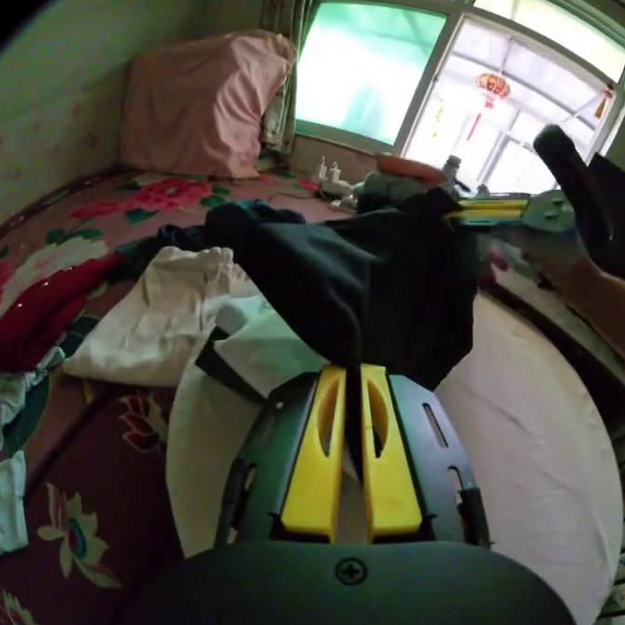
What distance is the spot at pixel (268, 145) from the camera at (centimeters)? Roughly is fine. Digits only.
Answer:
161
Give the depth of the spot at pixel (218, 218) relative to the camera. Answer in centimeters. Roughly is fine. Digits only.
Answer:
78
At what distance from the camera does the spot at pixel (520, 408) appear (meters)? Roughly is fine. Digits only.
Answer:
0.39
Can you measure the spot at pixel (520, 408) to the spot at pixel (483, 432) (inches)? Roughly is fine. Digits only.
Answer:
6
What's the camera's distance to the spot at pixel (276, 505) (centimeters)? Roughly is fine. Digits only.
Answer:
6
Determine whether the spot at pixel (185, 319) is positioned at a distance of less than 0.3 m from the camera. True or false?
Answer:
false
